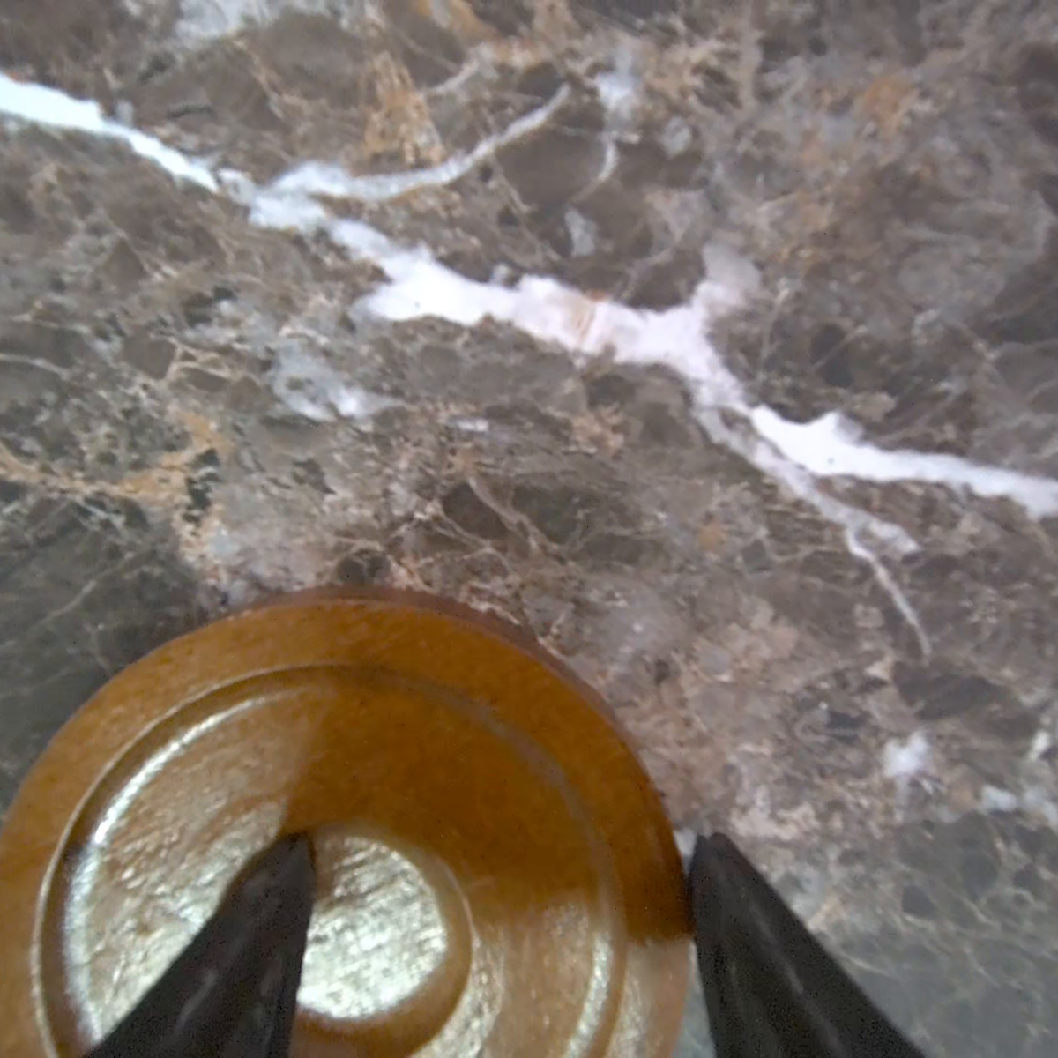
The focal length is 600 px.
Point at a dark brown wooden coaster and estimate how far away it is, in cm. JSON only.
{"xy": [331, 732], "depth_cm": 9.2}
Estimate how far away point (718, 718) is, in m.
0.104
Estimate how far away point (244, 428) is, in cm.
9.6
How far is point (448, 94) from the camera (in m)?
0.093
